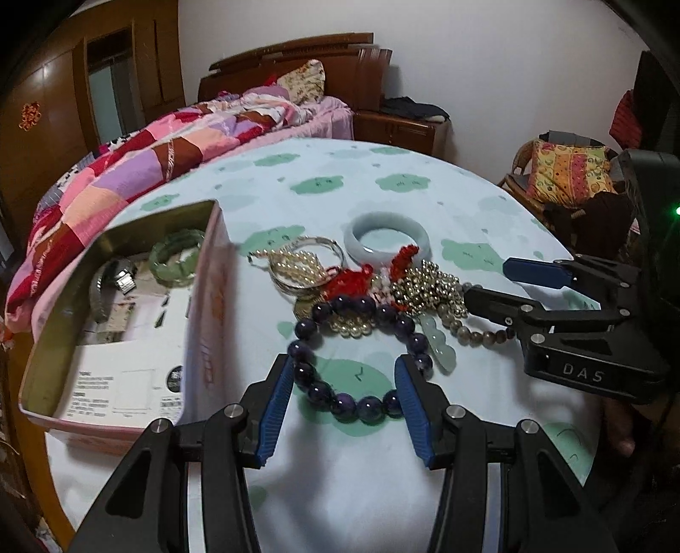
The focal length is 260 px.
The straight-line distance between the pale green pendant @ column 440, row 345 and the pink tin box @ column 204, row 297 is 14.6 cm.
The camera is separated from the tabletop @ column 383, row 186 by 29.7 cm.
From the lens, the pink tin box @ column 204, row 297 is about 13.8 cm away.
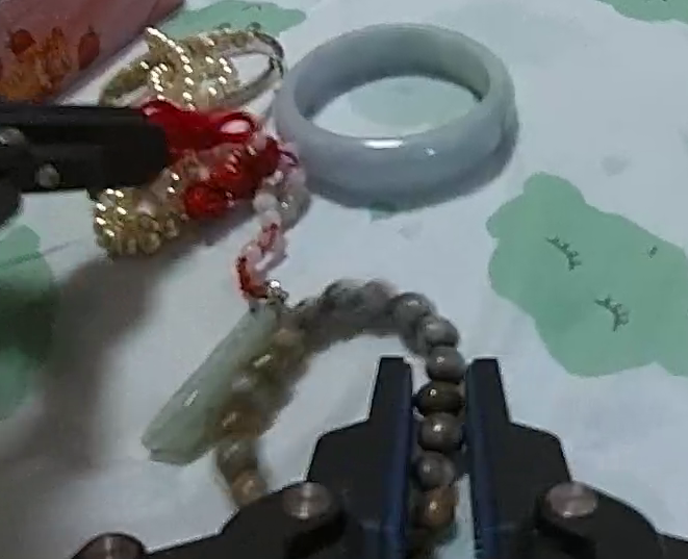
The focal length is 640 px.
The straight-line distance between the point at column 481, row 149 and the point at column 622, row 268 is 5.2 cm.
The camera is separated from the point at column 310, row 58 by 20.3 cm.
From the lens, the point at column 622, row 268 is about 14.0 cm away.
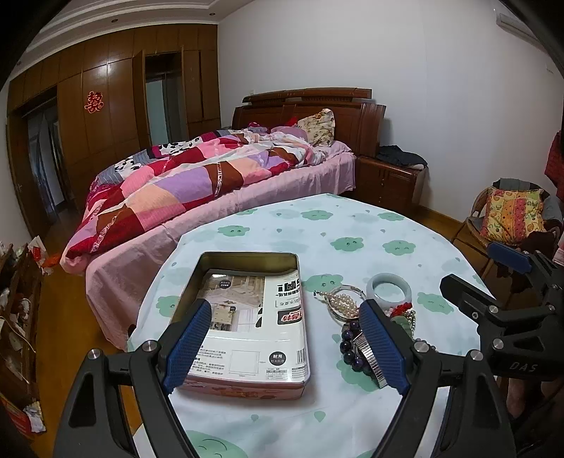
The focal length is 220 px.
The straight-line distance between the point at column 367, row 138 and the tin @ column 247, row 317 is 180.3 cm.
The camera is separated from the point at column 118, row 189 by 93.5 cm.
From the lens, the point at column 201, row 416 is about 15.5 cm away.
